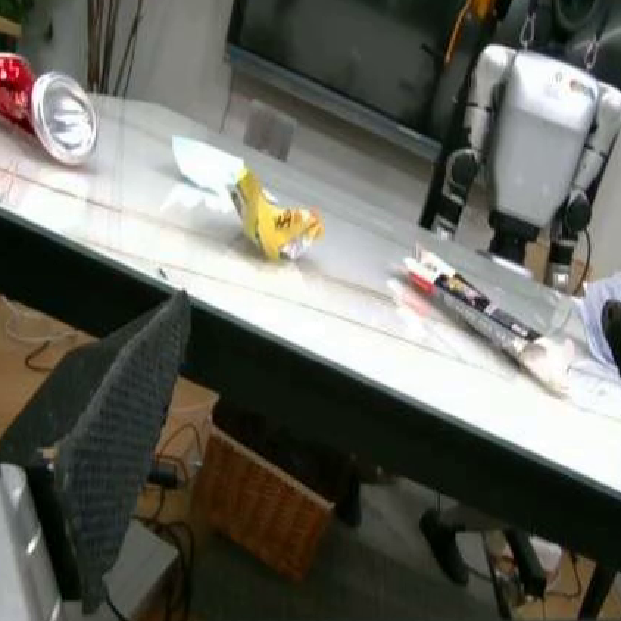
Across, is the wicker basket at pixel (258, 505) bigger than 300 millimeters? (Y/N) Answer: N
